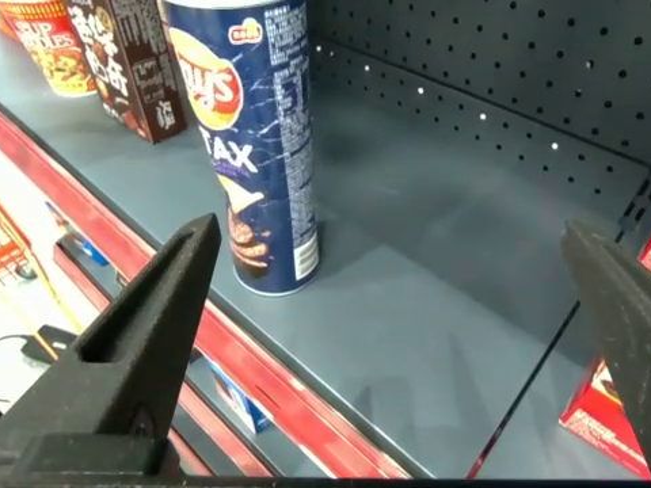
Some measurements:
**Question:** Where along the depth axis is pixel <90, 227>, counting from the camera in inches? Answer in a sentence.
**Answer:** The distance from the camera to pixel <90, 227> is 16.8 inches.

**Question:** In this image, is pixel <468, 44> over 40 inches away from the camera? Answer yes or no.
**Answer:** no

**Question:** What is the depth value of pixel <606, 442> in inches? Answer in a sentence.
**Answer:** The z-distance from the camera to pixel <606, 442> is 9.4 inches.

**Question:** Is pixel <380, 176> nearer to the camera than pixel <261, 134>, or the other way round? Answer in a sentence.
**Answer:** Checking pixel <261, 134> against pixel <380, 176>, the one with less depth is pixel <261, 134>.

**Question:** How far back from the lens is pixel <128, 416> in inches? Answer in a sentence.
**Answer:** Seen from the camera, pixel <128, 416> lies at a depth of 2.9 inches.

**Question:** Depth reading at pixel <75, 167> in inches? Answer in a sentence.
**Answer:** Pixel <75, 167> appears at a camera distance of 17.5 inches.

**Question:** how far between pixel <380, 176> and pixel <90, 227>
I need it in inches. Answer in a sentence.
**Answer:** The estimated distance from pixel <90, 227> to pixel <380, 176> is 10.7 inches.

